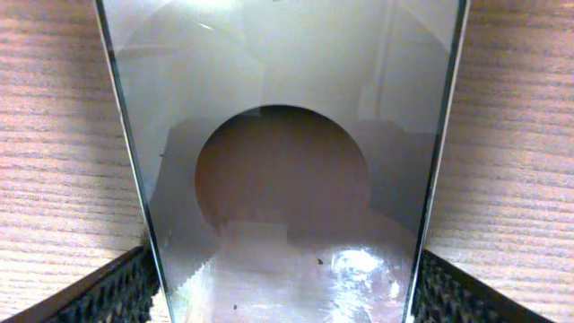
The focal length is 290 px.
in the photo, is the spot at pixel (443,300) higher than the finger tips No
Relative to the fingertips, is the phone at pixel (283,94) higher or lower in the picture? Higher
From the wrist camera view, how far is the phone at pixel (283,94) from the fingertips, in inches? About 2.2 in
